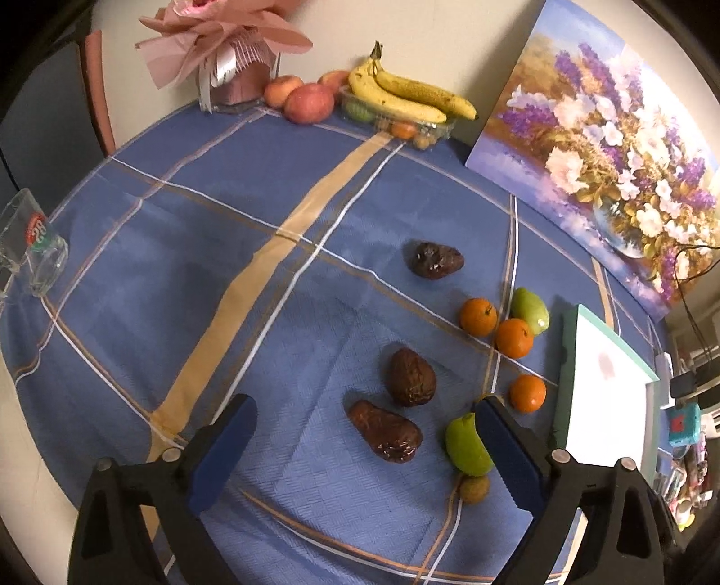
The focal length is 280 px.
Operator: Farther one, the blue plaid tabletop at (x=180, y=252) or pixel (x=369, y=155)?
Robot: Pixel (x=369, y=155), I'd say.
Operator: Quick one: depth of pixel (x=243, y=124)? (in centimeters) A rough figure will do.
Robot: Maybe 32 centimeters.
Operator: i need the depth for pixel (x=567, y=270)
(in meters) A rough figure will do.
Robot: I'd say 0.32 meters.
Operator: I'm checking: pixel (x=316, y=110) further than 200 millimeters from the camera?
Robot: Yes.
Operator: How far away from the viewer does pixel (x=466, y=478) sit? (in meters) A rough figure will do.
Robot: Approximately 0.18 meters.
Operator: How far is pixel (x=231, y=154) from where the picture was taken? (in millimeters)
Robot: Approximately 284 millimeters.
